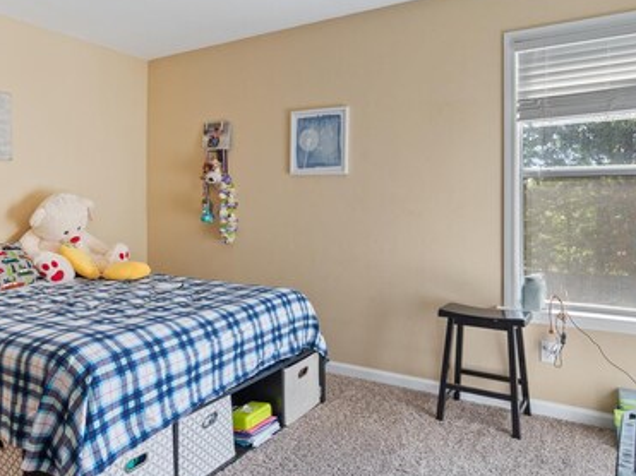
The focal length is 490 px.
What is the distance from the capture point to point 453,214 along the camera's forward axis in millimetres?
2963

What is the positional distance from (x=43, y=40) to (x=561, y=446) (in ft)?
13.3

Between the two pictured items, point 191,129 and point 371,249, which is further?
point 191,129

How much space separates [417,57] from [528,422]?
218 centimetres

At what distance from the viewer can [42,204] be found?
3.31 m

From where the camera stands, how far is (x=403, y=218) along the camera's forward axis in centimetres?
313

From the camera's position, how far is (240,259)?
3780 mm

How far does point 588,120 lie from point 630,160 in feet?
0.95

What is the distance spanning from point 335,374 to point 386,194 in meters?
1.28

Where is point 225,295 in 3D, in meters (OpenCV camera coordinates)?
(-0.51, 0.31, 2.71)

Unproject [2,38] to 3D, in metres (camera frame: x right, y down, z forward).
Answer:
(-2.11, -1.34, 3.14)

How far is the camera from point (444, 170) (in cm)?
297

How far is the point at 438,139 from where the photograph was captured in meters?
2.98

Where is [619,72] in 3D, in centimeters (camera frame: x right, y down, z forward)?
(157, -87, 252)

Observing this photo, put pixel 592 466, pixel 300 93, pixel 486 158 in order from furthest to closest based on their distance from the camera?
pixel 300 93 > pixel 486 158 > pixel 592 466

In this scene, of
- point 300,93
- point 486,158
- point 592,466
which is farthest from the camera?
point 300,93

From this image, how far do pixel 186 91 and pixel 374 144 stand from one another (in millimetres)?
1756

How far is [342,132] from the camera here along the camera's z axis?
3.26m

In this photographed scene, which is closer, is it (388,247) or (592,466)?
(592,466)

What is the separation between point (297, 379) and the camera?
106 inches

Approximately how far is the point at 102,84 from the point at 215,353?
2692 millimetres

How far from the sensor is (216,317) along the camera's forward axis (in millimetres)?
2302

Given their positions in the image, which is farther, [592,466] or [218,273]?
[218,273]
